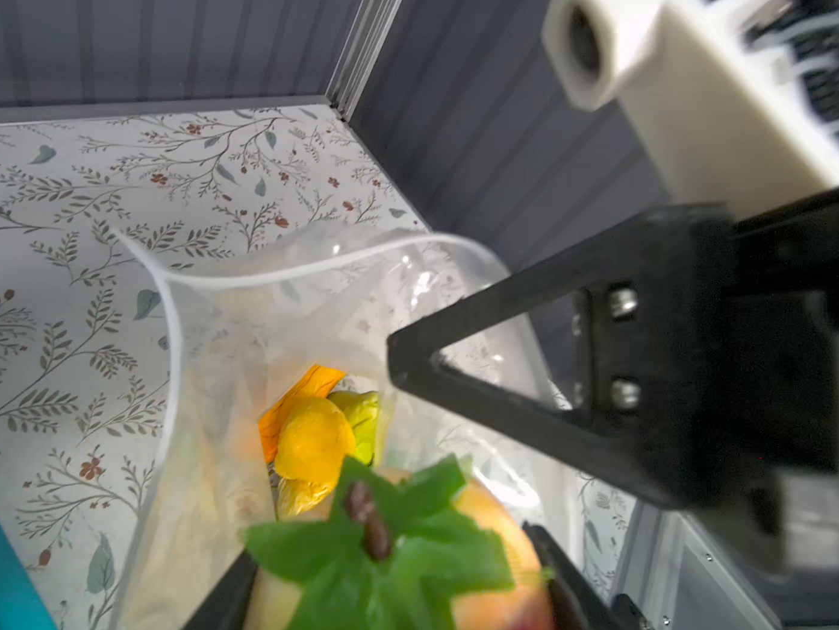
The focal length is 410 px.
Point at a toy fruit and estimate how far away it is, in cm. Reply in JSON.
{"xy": [400, 587], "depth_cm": 6.4}
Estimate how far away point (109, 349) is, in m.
0.321
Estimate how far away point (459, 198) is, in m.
0.641
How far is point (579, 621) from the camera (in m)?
0.063
